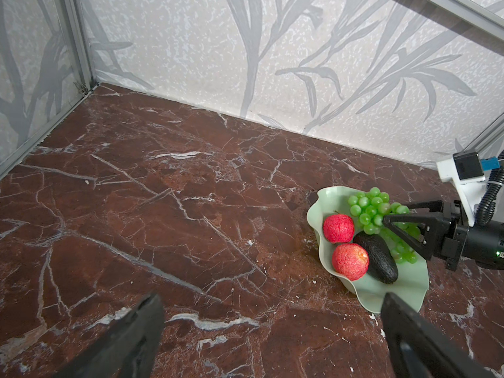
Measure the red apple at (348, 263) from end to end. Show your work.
True size ≈ 5.4 cm
Opposite edges: (342, 274), (360, 245)
Size in pixels = sqrt((360 - 342)^2 + (274 - 245)^2) = 34 px
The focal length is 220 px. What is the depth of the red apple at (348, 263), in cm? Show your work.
Distance = focal length * true size / size in pixels = 220 * 5.4 / 34 = 34.9 cm
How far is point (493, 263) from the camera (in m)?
0.290
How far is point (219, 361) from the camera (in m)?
0.264
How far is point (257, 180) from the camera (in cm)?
48.3
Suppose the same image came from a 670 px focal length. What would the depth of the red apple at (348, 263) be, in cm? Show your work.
Distance = focal length * true size / size in pixels = 670 * 5.4 / 34 = 106.4 cm
